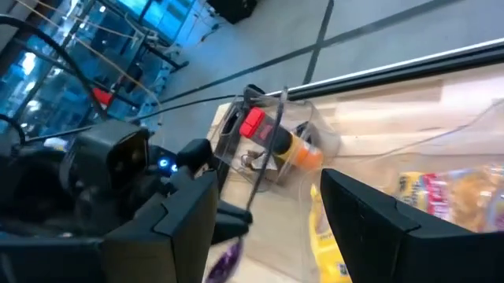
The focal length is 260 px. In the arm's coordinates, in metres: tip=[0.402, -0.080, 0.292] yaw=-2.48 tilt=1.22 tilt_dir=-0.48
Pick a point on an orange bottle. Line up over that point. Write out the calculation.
Orange bottle: at (295, 149)
Going straight down, the gripper lands at: (478, 276)
Error right in the image: about -0.140 m
Error up in the image: about 0.190 m
Image right, in the arm's axes = (cos(yaw), sin(yaw)) = (cos(-2.48), sin(-2.48)) = (-0.789, -0.614)
Image up, in the arm's axes = (-sin(yaw), cos(yaw)) = (0.614, -0.789)
Move = error right * image right + error up * image up = -0.140 * (-0.789, -0.614) + 0.190 * (0.614, -0.789) = (0.227, -0.064) m
Goal = tip + move = (0.402, -0.080) + (0.227, -0.064) = (0.629, -0.144) m
Distance to move = sqrt(0.227^2 + (-0.064)^2) = 0.236 m
Already lined up (within 0.02 m)? 0.236 >= 0.02, so no
